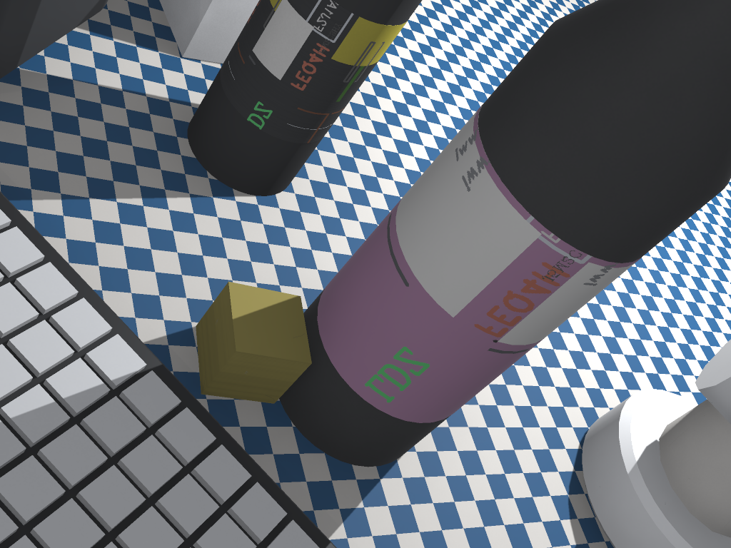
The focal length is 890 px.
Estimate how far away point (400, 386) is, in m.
0.34
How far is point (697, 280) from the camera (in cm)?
65.3
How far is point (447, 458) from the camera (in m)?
0.41
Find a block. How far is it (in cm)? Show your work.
Pixel: (252, 344)
Edges: (246, 400), (261, 288)
Span in pixels = √((261 − 246)² + (400 − 288)²) = 113 px
Physical span ≈ 4.7 cm
Depth = focal length × physical span / span in pixels = 890 × 4.7 / 113 = 37.0 cm
